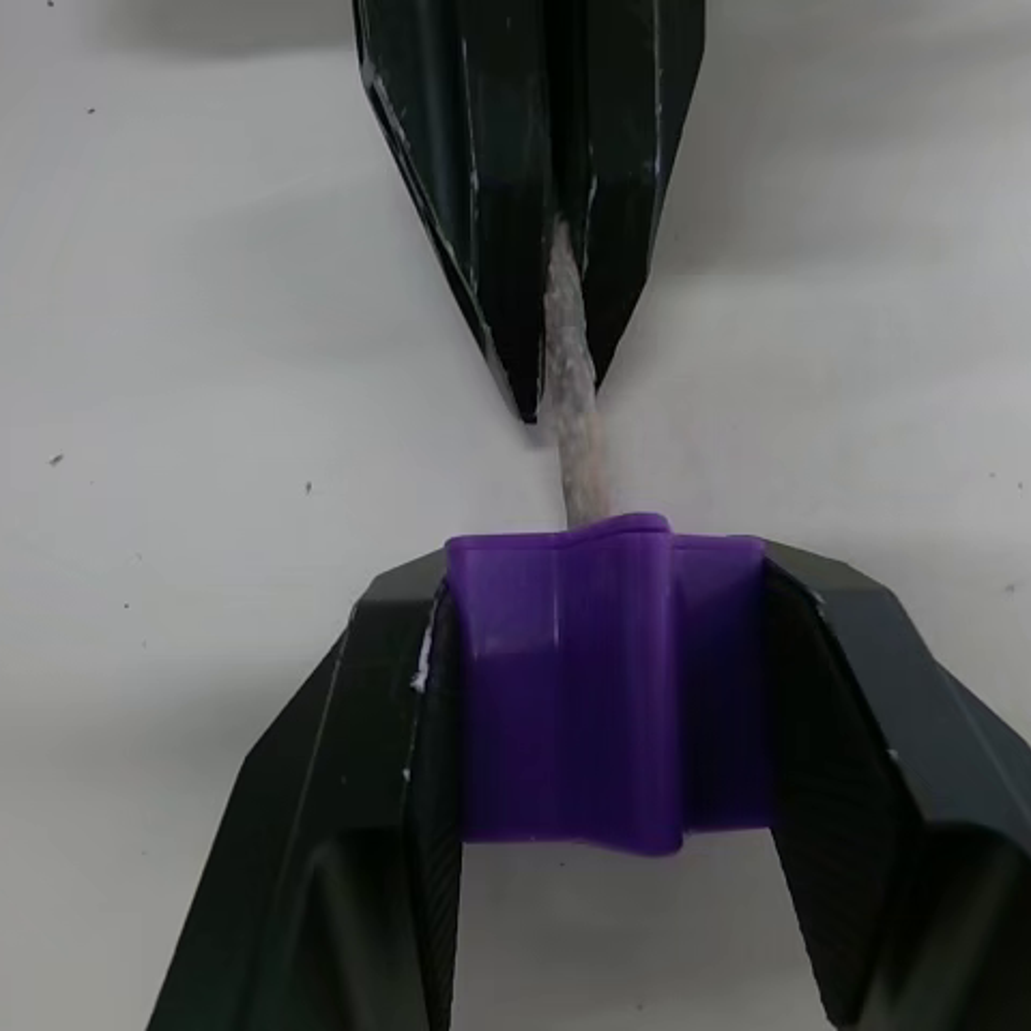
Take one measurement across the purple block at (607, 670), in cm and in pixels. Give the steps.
True size ≈ 2.9 cm
Edge pixels: (604, 523), (611, 845)
Size in the image = √((611 - 604)² + (845 - 523)²) = 322 px
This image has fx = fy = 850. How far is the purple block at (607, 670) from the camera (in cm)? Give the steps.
Distance from the camera = focal length · true size / size in the image = 850 · 2.9 / 322 = 7.7 cm
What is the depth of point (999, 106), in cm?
11.9
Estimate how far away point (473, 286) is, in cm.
8.8
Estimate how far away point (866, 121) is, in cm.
11.7
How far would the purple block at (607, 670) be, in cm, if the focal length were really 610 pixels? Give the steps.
Distance from the camera = focal length · true size / size in the image = 610 · 2.9 / 322 = 5.5 cm
